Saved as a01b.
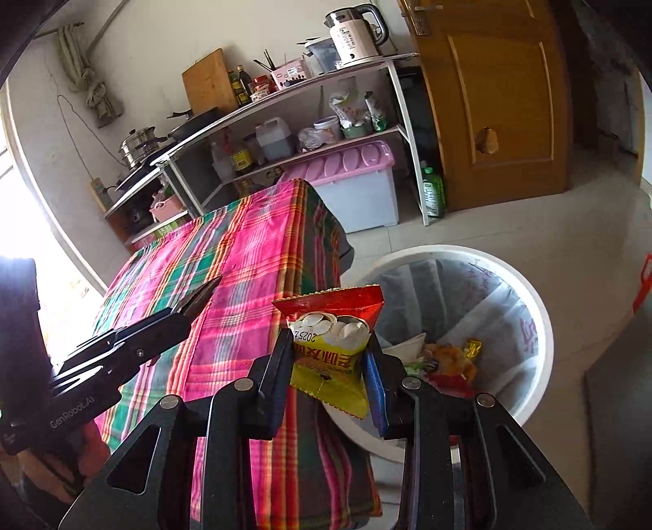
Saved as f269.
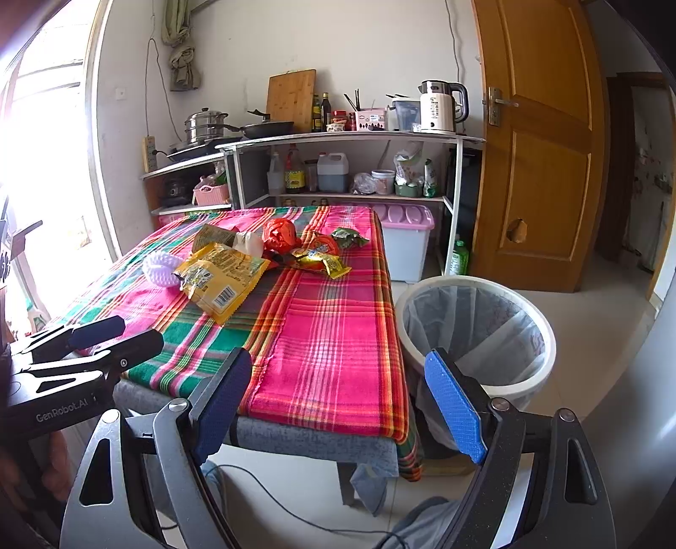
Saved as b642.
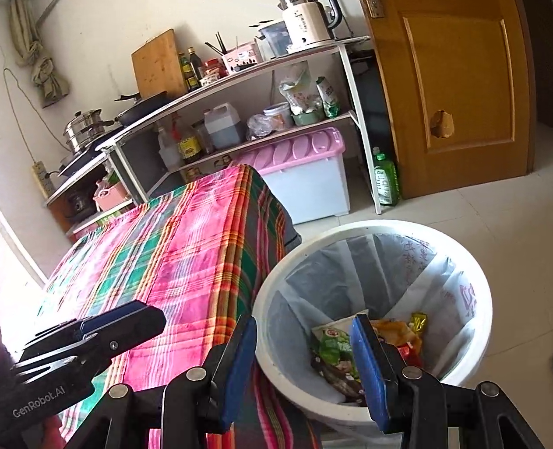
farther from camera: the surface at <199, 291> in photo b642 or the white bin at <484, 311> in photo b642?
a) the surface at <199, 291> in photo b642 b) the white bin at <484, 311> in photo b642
a
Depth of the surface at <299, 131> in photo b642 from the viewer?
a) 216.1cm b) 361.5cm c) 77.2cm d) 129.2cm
d
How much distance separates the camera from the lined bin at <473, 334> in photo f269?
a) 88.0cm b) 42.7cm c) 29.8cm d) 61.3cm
b
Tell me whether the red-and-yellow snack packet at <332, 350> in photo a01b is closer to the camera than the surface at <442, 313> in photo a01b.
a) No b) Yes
b
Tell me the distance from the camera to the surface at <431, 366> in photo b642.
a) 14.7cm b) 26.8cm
b
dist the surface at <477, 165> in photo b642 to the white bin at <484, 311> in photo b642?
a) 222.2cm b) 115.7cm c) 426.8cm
b
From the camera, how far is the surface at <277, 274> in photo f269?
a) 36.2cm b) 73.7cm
a
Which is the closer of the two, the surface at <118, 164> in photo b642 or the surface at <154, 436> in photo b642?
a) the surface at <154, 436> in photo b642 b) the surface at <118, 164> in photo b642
a
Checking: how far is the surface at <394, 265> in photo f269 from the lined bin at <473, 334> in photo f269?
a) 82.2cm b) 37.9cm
a
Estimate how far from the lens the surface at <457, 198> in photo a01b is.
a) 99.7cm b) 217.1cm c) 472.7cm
a
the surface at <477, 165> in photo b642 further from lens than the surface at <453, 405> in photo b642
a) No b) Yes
b
